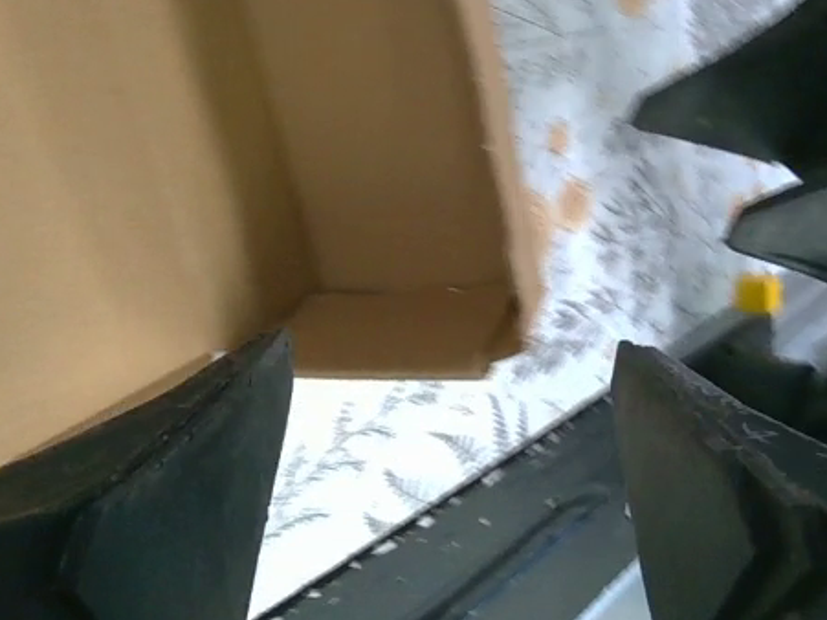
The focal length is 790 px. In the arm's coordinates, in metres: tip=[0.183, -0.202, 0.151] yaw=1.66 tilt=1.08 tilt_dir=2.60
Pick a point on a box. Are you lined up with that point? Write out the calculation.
Box: at (99, 125)
Where the gripper would land if lowered vertically: (114, 295)
Offset right in the image ≈ -0.003 m
Offset up in the image ≈ 0.052 m
Image right, in the arm's axes = (cos(yaw), sin(yaw)) = (cos(1.66), sin(1.66)) = (-0.089, 0.996)
Image up, in the arm's axes = (-sin(yaw), cos(yaw)) = (-0.996, -0.089)
Move = offset right · image right + offset up · image up = -0.003 · (-0.089, 0.996) + 0.052 · (-0.996, -0.089) = (-0.052, -0.008) m
Target = tip + move = (0.183, -0.202) + (-0.052, -0.008) = (0.131, -0.210) m
Length of the move = √((-0.052)² + (-0.008)²) = 0.053 m
Lined up (within 0.02 m)? 0.053 ≥ 0.02, so no
